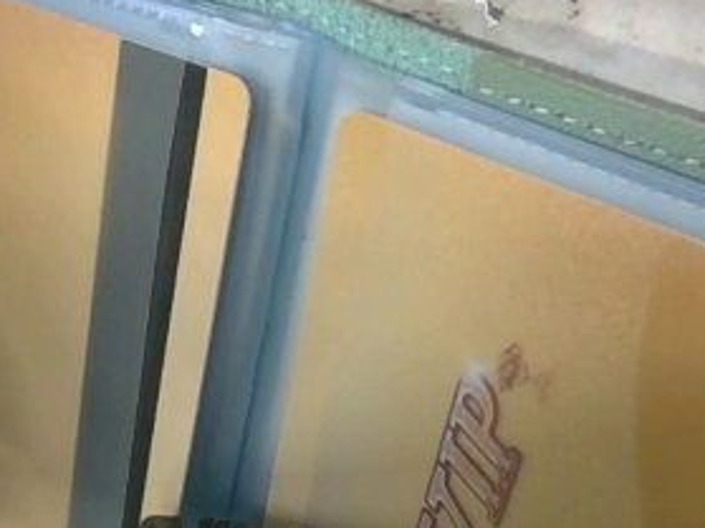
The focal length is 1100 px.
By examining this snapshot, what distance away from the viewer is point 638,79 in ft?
0.380

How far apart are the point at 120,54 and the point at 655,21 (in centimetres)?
6.1

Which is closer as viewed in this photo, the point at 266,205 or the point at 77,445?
the point at 266,205

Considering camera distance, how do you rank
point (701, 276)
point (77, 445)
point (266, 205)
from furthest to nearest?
point (77, 445)
point (266, 205)
point (701, 276)

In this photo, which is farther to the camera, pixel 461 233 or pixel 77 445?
pixel 77 445

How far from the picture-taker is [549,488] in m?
0.119

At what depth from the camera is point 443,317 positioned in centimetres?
12.1

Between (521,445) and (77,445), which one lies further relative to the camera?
(77,445)

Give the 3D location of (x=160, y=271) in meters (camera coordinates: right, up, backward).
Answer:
(-0.024, -0.001, -0.138)

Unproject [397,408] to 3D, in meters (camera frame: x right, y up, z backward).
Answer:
(0.005, -0.017, -0.126)

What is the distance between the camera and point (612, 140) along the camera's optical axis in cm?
11.0

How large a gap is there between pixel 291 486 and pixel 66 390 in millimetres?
37

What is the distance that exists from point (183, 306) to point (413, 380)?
0.106ft

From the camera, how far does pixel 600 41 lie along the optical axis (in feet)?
0.383

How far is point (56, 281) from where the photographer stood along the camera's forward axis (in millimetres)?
147

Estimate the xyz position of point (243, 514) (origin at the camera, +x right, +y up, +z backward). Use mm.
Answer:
(-15, -33, -143)

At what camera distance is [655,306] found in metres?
0.109

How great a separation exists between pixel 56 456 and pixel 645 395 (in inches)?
3.40

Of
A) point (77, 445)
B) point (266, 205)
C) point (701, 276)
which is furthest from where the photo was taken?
point (77, 445)

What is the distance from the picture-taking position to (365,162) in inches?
4.81

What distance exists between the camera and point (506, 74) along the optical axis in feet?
0.377

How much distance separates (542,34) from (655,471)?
46 mm

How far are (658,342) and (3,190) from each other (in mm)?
88
